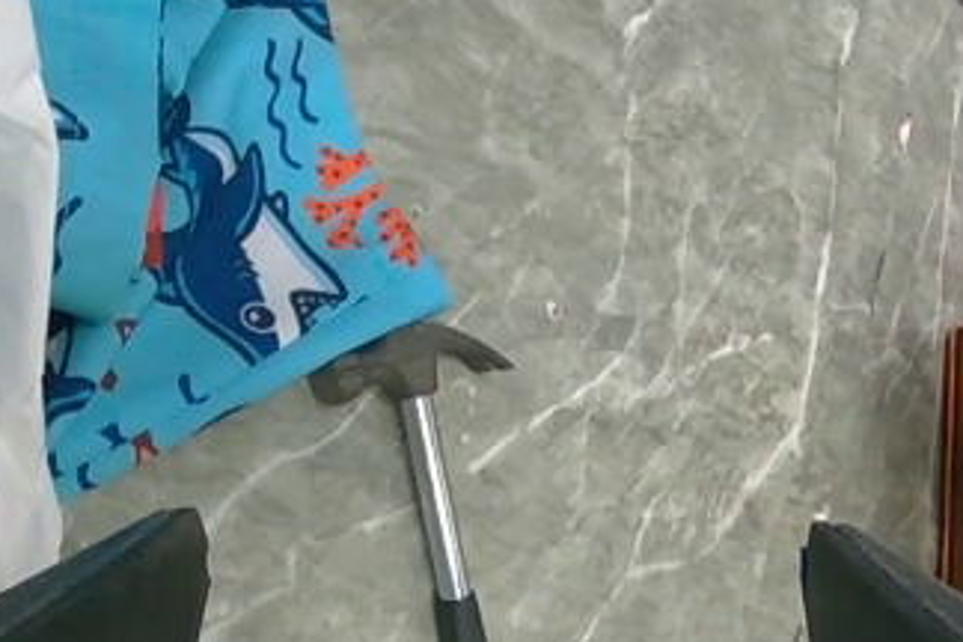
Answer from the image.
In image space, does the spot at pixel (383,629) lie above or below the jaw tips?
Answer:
below
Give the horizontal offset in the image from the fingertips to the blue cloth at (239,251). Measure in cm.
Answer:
left 8.2 cm
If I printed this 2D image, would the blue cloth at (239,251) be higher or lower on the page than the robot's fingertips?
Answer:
higher
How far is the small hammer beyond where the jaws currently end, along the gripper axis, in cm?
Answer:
~14.6 cm
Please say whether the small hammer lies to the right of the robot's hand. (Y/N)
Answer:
N
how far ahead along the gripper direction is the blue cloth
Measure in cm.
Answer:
~15.6 cm
